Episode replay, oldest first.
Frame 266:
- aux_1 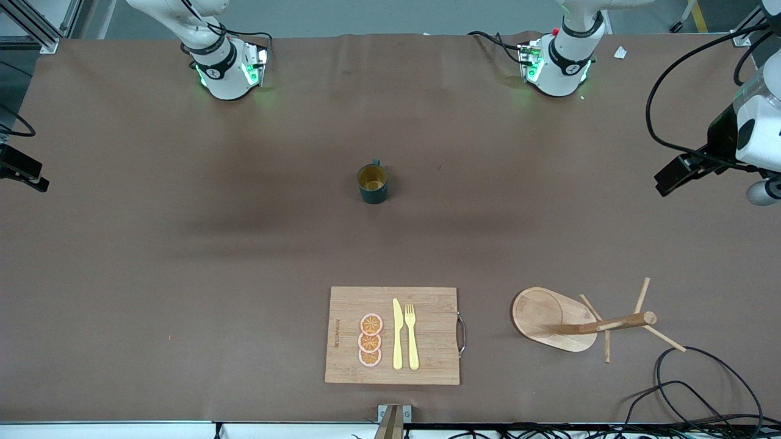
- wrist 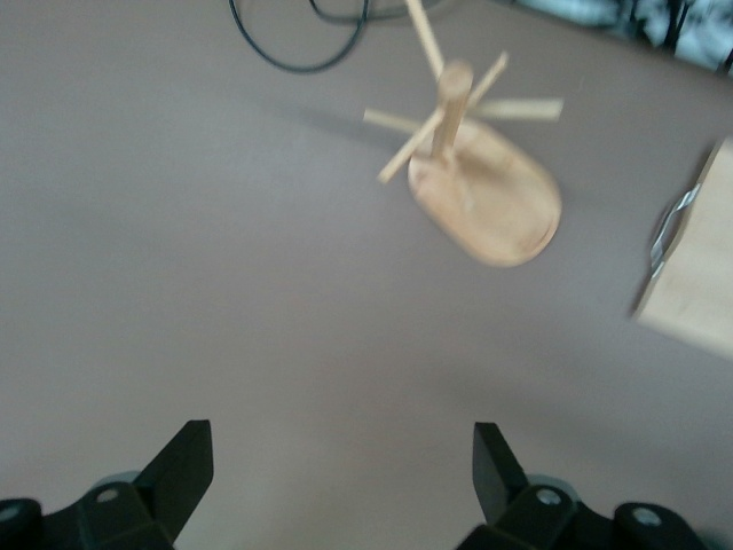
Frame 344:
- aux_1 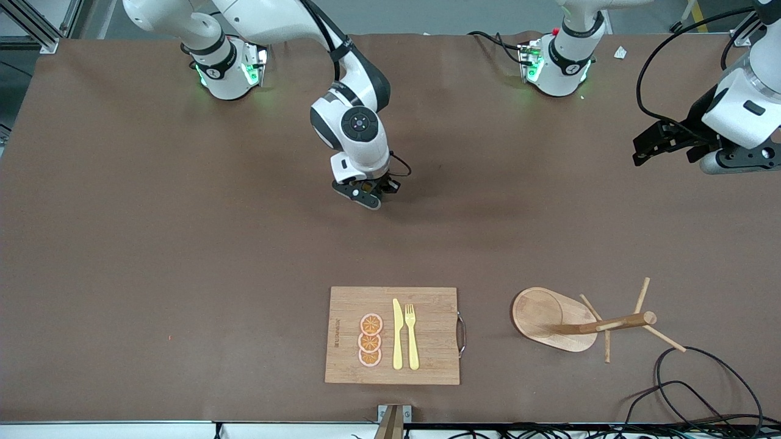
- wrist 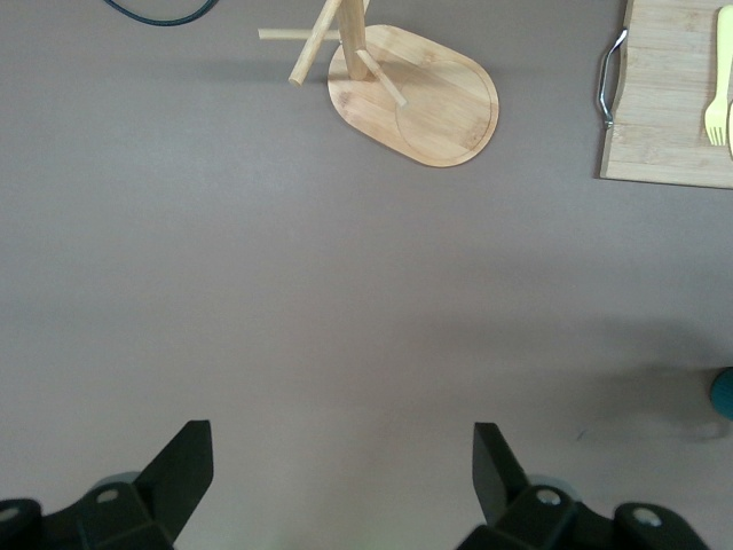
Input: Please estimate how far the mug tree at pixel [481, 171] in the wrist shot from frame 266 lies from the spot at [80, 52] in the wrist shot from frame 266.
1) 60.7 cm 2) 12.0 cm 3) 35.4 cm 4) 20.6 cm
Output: 1)
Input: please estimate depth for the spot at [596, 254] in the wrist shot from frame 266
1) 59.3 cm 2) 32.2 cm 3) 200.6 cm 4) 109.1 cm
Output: 1)
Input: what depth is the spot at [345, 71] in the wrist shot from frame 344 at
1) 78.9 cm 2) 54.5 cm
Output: 2)
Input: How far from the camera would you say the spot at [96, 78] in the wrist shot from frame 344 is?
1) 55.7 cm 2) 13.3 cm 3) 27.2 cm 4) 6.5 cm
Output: 1)
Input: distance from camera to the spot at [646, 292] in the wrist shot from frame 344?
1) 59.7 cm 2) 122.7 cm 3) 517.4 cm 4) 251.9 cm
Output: 1)
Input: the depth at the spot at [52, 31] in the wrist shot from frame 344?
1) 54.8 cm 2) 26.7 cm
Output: 1)
